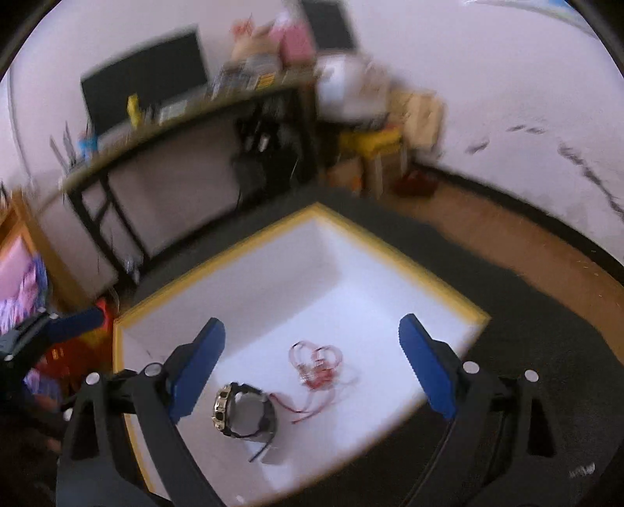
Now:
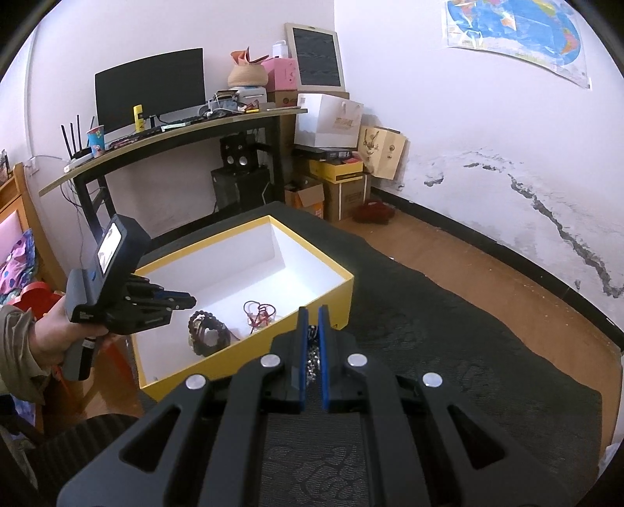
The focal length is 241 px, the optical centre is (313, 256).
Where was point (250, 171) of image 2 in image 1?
[273, 151]
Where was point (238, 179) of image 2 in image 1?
[262, 161]
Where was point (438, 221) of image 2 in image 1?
[485, 192]
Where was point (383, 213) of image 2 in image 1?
[427, 185]
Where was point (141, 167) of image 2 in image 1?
[148, 163]
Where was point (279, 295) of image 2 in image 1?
[342, 328]
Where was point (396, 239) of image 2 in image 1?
[445, 214]
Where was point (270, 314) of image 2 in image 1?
[333, 365]
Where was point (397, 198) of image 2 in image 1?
[439, 167]
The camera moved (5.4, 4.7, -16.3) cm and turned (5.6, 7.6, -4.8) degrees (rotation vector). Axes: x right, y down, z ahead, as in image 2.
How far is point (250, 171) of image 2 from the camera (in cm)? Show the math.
In image 1: (273, 151)
Lens distortion: too large to triangulate
Estimated depth ≈ 118.3 cm
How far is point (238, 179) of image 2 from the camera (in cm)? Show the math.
In image 1: (262, 161)
Lens distortion: too large to triangulate
Estimated depth ≈ 113.1 cm
